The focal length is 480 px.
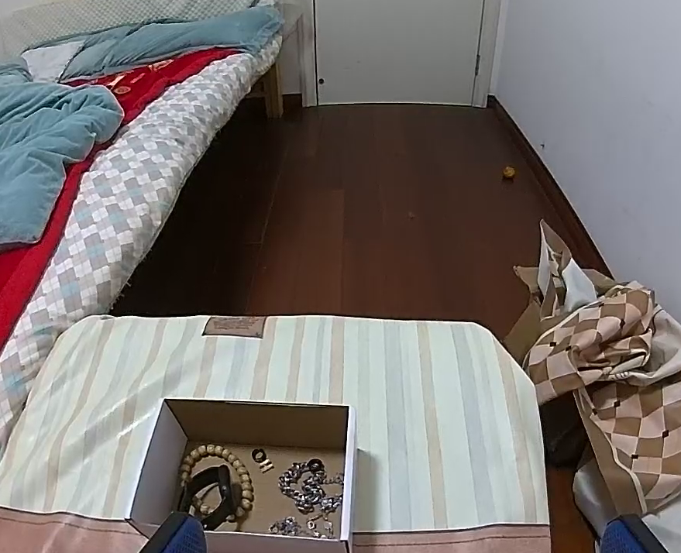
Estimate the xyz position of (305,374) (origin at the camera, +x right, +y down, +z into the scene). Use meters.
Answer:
(-0.038, 0.105, 0.508)

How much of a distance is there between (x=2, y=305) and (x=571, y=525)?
105.0 cm

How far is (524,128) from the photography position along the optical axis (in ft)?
6.26

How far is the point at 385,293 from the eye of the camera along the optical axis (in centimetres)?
127.2

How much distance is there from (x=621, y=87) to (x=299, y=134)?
139.6cm

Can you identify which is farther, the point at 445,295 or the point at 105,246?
the point at 445,295

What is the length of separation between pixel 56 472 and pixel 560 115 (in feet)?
5.64

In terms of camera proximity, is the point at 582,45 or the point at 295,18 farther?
the point at 295,18

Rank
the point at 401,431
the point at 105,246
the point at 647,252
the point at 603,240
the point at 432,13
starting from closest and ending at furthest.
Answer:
the point at 401,431 → the point at 105,246 → the point at 647,252 → the point at 603,240 → the point at 432,13

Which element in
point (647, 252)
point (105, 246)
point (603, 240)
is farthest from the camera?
point (603, 240)

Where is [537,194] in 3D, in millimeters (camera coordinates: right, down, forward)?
(721, -335, 1679)

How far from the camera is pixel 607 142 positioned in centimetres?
118.8

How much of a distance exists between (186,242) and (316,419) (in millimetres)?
1229

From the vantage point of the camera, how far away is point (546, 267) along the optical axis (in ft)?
3.15

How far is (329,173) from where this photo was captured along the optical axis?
180.5 centimetres

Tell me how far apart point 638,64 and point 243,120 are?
182.2 cm

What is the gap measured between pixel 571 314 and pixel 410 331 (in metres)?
0.46

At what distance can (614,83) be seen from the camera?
1109 mm

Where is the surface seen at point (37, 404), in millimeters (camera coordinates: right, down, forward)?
(-382, 133, 493)

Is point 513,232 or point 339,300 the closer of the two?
point 339,300

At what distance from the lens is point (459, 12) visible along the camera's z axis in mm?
2038

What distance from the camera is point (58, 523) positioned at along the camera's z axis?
1.241ft

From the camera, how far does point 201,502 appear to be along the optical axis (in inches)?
15.50
